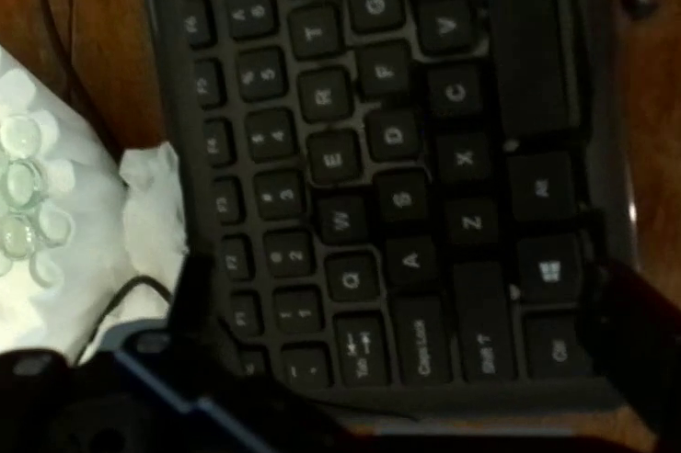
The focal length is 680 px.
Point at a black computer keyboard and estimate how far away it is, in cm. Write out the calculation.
Pixel: (383, 16)
Edge pixels: (182, 159), (617, 116)
Span in the image = √((617 − 182)² + (159 − 116)²) = 437 px
Actual span ≈ 12.7 cm
Depth = focal length × actual span / span in the image = 680 × 12.7 / 437 = 19.8 cm
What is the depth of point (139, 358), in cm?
11.1
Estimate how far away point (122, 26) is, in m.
0.249
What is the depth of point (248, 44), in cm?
21.0
